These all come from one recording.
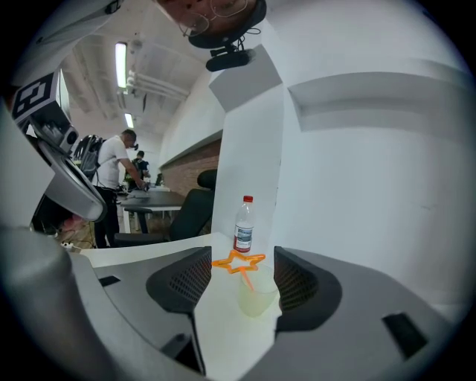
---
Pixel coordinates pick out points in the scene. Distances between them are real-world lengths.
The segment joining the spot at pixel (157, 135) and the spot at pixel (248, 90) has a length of 4.83 m.
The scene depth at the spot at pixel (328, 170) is 0.36 m.
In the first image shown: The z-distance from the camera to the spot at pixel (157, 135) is 3.57 m.
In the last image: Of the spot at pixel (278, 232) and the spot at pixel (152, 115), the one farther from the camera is the spot at pixel (152, 115).
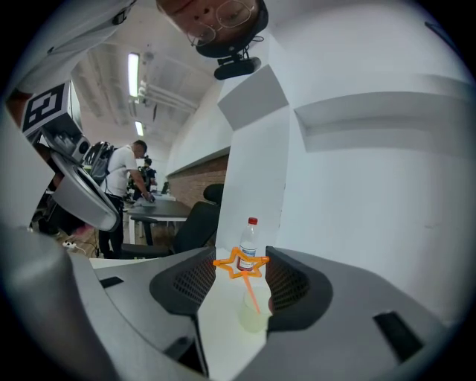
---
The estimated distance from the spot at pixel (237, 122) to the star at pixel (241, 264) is 0.68 m.
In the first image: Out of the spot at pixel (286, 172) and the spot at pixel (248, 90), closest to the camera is the spot at pixel (286, 172).
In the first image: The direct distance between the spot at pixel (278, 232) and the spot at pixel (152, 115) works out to 4.12 m.
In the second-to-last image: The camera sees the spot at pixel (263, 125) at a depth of 0.39 m.
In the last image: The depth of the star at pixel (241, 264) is 0.32 m.
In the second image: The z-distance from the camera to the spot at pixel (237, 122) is 0.59 m.
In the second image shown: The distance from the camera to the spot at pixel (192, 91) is 1.68 m.
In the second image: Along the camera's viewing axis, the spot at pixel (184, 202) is 1.76 m out.
